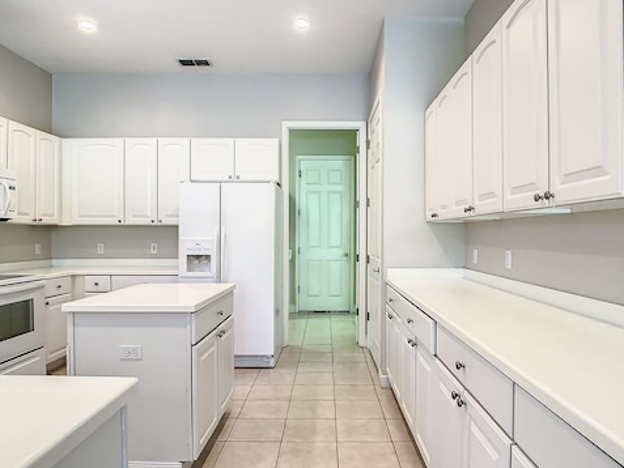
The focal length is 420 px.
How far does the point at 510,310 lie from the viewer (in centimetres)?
182

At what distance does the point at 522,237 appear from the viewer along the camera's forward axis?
89.1 inches

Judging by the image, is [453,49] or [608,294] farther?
[453,49]

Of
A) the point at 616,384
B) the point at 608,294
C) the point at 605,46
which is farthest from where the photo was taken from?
the point at 608,294

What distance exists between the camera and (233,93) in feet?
15.1

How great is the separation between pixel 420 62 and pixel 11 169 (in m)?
3.56

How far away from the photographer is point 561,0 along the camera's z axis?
1407 mm

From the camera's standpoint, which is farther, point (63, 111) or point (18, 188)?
point (63, 111)

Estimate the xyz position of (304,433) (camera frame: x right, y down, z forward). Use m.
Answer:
(-0.05, 1.24, 2.54)

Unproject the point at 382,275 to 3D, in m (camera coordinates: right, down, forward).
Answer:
(0.57, 0.33, 3.31)

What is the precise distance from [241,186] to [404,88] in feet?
5.36

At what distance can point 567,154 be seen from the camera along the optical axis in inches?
54.6

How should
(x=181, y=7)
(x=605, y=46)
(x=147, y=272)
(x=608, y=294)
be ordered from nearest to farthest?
(x=605, y=46)
(x=608, y=294)
(x=181, y=7)
(x=147, y=272)

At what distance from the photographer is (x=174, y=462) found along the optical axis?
6.66ft

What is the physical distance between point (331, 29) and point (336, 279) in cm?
386

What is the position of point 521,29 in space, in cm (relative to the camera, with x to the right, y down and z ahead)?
(85, -83, 170)

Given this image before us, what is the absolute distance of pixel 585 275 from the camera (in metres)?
1.70

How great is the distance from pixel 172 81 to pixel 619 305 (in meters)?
4.50

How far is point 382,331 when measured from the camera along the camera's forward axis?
3.34 metres

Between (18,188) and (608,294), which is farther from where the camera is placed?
(18,188)

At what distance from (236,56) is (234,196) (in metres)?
1.40

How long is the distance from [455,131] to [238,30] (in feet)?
6.98

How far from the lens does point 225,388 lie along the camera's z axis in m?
2.58
